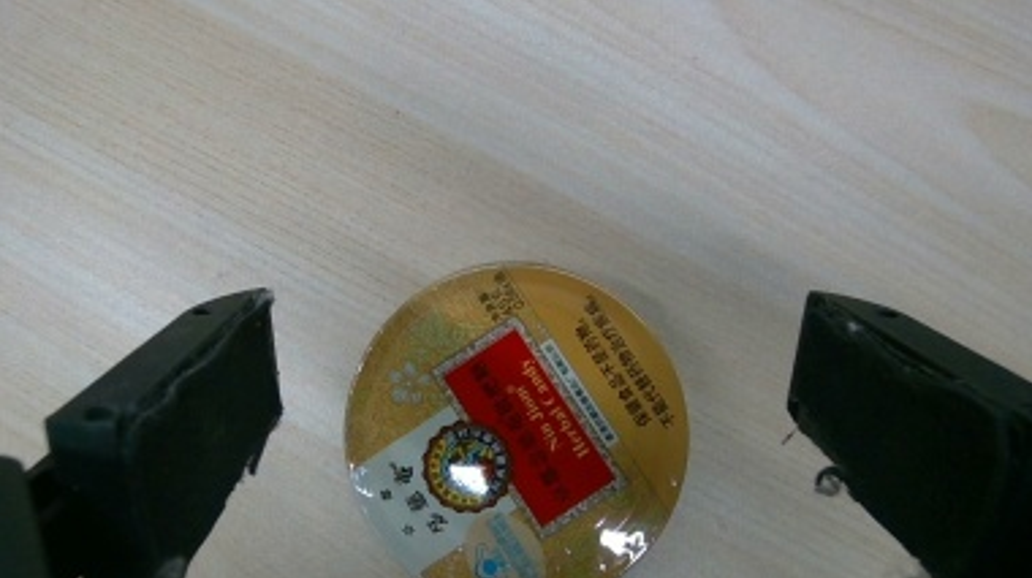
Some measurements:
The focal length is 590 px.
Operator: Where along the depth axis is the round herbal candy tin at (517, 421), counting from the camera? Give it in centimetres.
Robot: 12.2
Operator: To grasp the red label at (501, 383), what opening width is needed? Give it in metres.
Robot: 0.015
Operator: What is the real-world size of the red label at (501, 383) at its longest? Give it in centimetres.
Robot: 3.7
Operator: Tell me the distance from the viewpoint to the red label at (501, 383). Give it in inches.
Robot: 4.8
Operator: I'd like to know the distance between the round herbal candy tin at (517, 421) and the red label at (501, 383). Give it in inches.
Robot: 0.3
